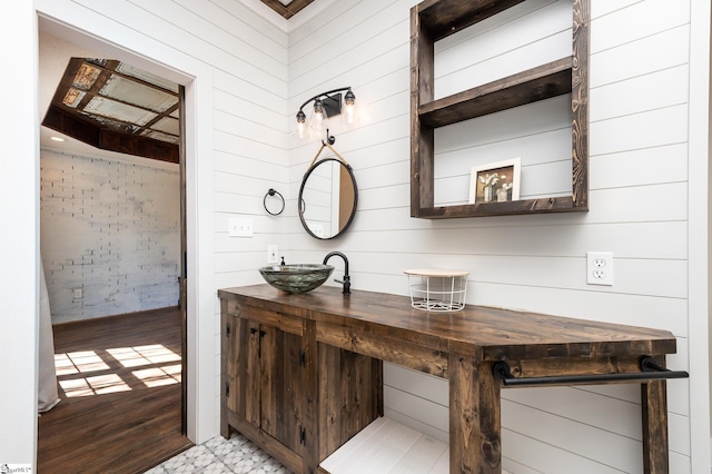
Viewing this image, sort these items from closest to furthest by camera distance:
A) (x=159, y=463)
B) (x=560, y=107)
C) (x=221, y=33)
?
(x=560, y=107) < (x=159, y=463) < (x=221, y=33)

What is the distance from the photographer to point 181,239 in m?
2.03

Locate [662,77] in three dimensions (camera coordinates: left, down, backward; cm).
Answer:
(-112, -58, -112)

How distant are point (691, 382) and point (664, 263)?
0.42 m

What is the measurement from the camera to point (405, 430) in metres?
1.71

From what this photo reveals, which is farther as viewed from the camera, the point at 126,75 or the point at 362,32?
the point at 126,75

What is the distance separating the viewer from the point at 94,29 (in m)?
1.53

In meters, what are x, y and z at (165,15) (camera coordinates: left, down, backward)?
(1.11, -1.29, -1.79)

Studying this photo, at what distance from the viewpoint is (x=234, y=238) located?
83.2 inches

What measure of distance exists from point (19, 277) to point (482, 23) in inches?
85.3

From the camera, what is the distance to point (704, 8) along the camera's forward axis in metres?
1.05

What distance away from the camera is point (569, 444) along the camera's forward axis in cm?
130

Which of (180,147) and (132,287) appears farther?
(132,287)

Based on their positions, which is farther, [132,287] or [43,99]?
[132,287]

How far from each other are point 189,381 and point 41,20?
6.64ft

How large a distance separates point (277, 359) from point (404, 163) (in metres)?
1.31

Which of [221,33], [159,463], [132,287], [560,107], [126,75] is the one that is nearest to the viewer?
[560,107]

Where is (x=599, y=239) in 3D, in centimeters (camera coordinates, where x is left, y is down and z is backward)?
(-98, 1, -124)

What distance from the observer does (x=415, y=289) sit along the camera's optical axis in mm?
1717

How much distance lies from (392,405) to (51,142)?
544 cm

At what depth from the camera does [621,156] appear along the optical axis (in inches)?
47.1

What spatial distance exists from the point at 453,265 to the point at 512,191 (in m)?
0.46

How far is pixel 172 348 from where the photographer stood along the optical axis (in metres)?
3.51
